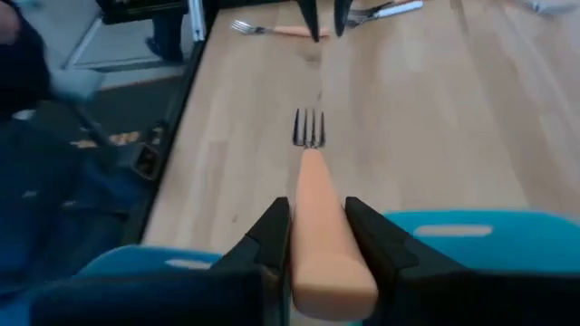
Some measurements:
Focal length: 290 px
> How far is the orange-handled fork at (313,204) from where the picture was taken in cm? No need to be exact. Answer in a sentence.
From the viewpoint of this photo, the orange-handled fork at (313,204) is 10 cm away.
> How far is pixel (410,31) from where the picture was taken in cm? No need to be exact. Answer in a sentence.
From the viewpoint of this photo, pixel (410,31) is 51 cm away.
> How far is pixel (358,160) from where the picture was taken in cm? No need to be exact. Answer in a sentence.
From the viewpoint of this photo, pixel (358,160) is 39 cm away.
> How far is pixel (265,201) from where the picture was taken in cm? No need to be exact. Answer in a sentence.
From the viewpoint of this photo, pixel (265,201) is 38 cm away.
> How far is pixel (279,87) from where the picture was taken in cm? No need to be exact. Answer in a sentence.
From the viewpoint of this photo, pixel (279,87) is 49 cm away.
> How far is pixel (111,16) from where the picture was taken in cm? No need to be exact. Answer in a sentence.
From the viewpoint of this photo, pixel (111,16) is 67 cm away.
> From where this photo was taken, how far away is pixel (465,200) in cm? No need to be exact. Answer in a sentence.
The distance from the camera to pixel (465,200) comes out to 34 cm.
